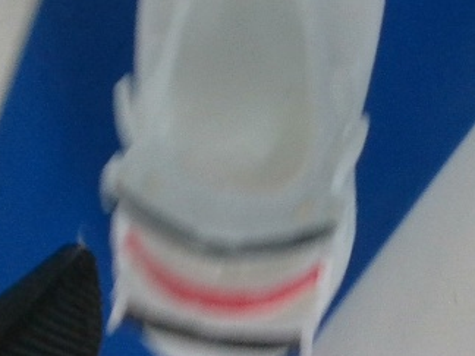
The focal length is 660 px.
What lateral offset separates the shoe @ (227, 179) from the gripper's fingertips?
Left: 0.6 inches
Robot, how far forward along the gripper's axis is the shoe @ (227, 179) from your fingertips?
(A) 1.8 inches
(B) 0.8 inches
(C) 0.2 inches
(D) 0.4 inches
(A)
